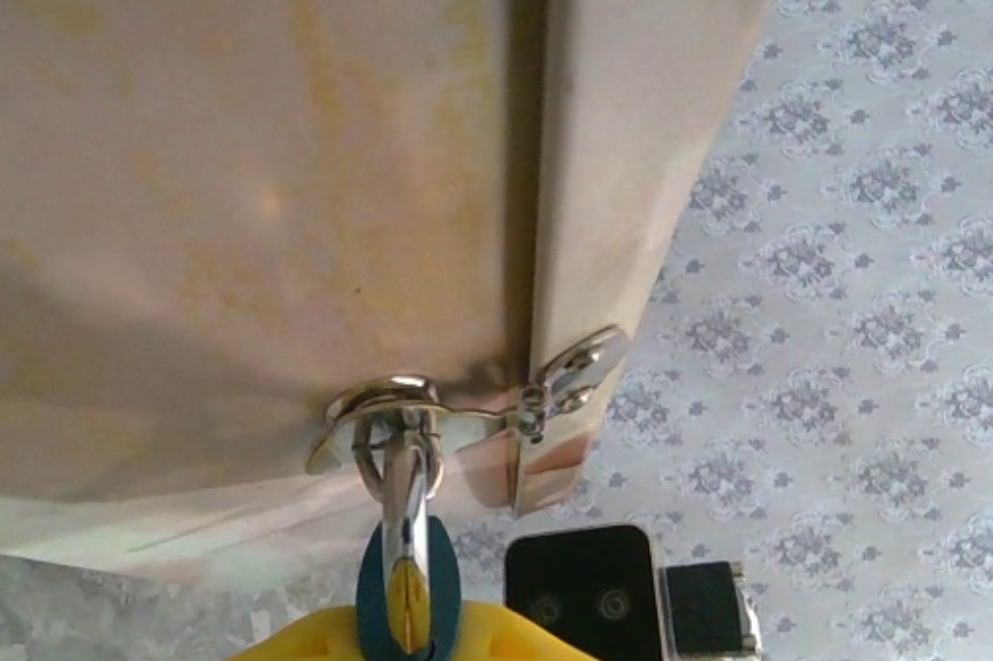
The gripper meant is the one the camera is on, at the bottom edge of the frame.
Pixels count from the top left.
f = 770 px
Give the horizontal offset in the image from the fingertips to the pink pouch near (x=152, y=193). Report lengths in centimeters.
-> 2.0 cm to the left
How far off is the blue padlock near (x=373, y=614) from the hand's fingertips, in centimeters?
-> 1.5 cm
